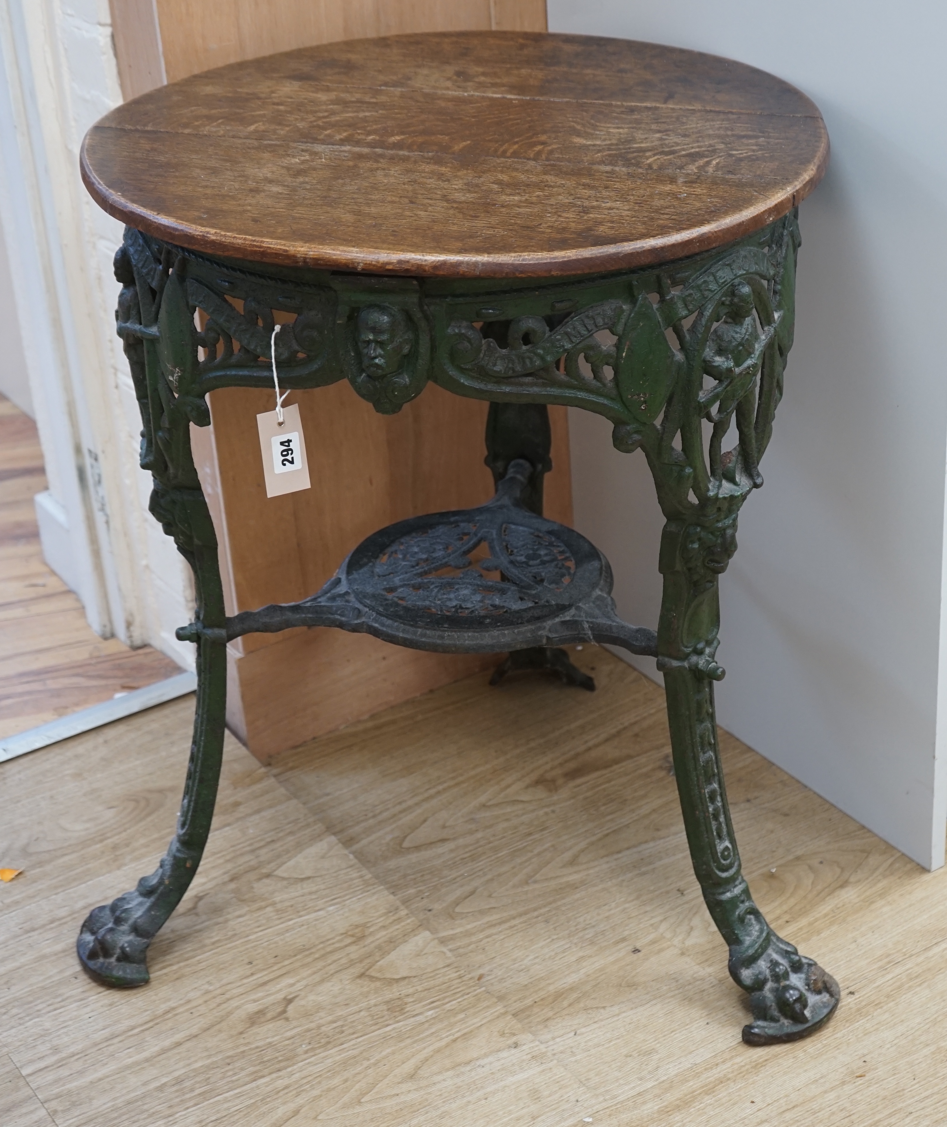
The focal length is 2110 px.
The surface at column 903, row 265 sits 1.81 metres from the camera.
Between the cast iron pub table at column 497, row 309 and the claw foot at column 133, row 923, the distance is 0.70 metres.
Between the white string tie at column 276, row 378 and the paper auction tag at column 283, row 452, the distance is 0.07 metres.
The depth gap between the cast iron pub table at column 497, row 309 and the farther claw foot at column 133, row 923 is 0.35 metres.
